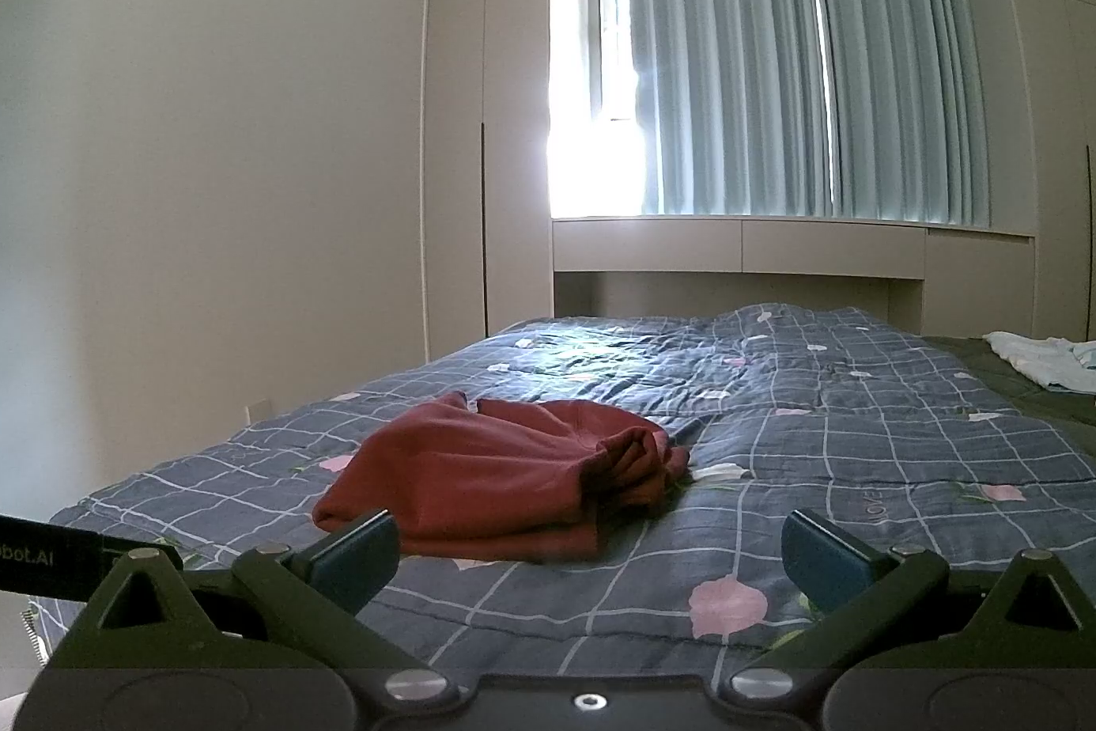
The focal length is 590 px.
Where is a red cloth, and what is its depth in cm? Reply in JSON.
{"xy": [506, 478], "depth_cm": 39.6}
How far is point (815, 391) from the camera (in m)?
0.772
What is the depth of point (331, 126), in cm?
170.0
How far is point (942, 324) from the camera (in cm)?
187.4
